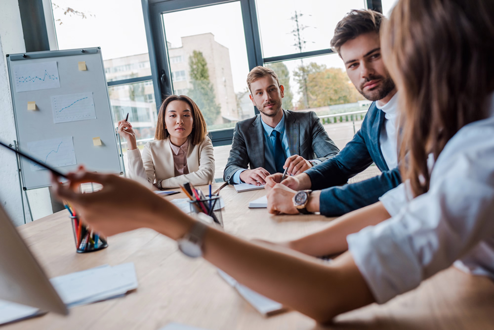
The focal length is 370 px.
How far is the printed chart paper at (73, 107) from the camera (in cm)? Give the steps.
Opposite edges: (52, 109), (94, 104)
Physical span ~ 35.8 cm
Apparent span = sqrt((94 - 52)**2 + (109 - 104)**2) = 42 px
Distance from the camera = focal length * physical span / apparent span = 370 * 35.8 / 42 = 315.4 cm
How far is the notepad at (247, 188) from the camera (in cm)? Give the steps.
Opposite edges: (235, 189), (264, 185)
Physical span ~ 15.2 cm
Apparent span = sqrt((264 - 235)**2 + (189 - 185)**2) = 29 px
Distance from the camera = focal length * physical span / apparent span = 370 * 15.2 / 29 = 193.9 cm
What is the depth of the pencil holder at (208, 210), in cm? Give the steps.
Opposite edges: (190, 208), (222, 208)
Physical span ~ 9.5 cm
Apparent span = 222 - 190 = 32 px
Distance from the camera = focal length * physical span / apparent span = 370 * 9.5 / 32 = 109.8 cm
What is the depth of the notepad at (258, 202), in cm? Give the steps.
Opposite edges: (249, 203), (267, 202)
Physical span ~ 7.0 cm
Apparent span = sqrt((267 - 249)**2 + (203 - 202)**2) = 18 px
Distance from the camera = focal length * physical span / apparent span = 370 * 7.0 / 18 = 143.9 cm
